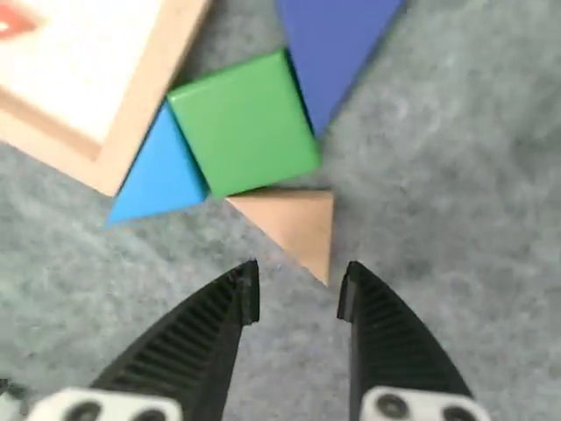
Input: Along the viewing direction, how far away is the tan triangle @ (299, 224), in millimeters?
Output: 130 millimeters
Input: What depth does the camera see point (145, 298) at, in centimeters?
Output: 16 centimeters
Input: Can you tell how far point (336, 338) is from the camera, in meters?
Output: 0.16 meters
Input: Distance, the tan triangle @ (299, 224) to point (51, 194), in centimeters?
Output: 9 centimeters
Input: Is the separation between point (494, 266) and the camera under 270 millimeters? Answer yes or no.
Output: Yes
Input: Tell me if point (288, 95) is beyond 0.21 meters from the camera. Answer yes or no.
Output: No
